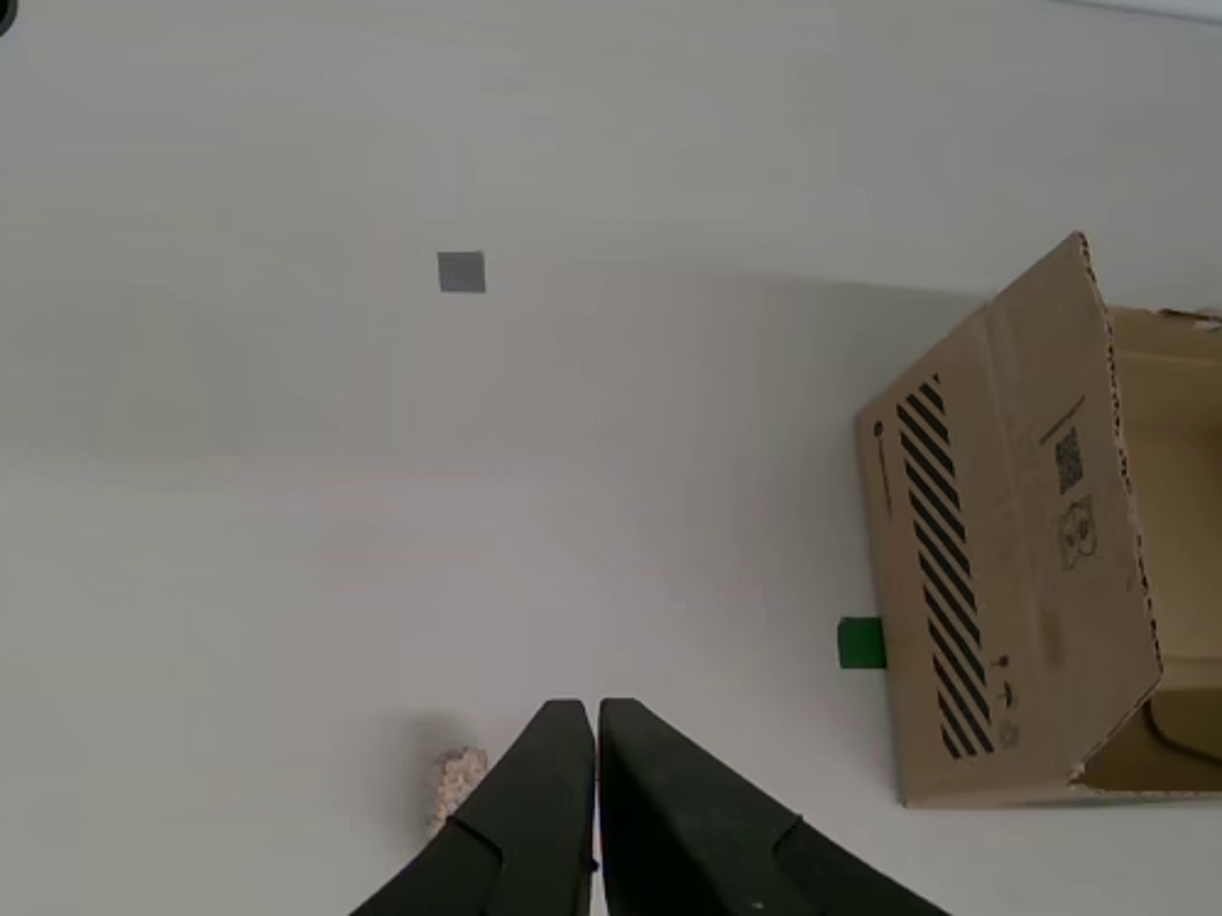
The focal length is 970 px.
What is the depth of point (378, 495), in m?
0.43
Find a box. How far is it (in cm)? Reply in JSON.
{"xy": [1061, 488], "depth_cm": 34.3}
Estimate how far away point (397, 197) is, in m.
0.48
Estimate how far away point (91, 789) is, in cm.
38.3
